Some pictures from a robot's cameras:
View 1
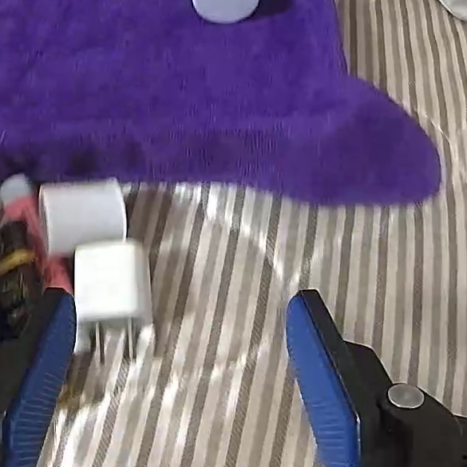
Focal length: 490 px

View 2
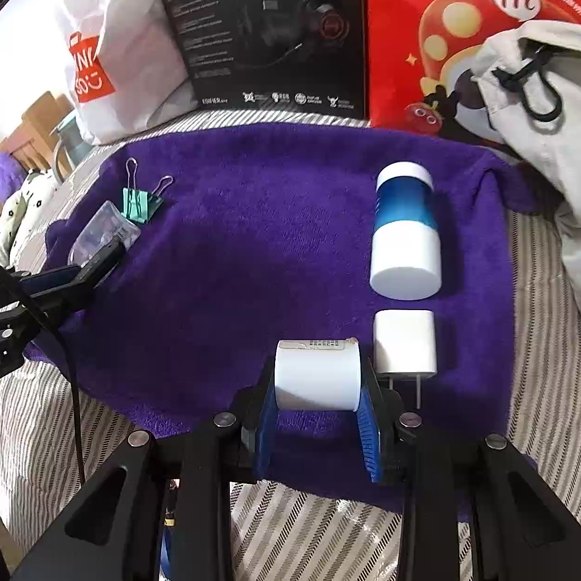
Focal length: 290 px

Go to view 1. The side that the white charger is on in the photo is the left.
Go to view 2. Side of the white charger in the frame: right.
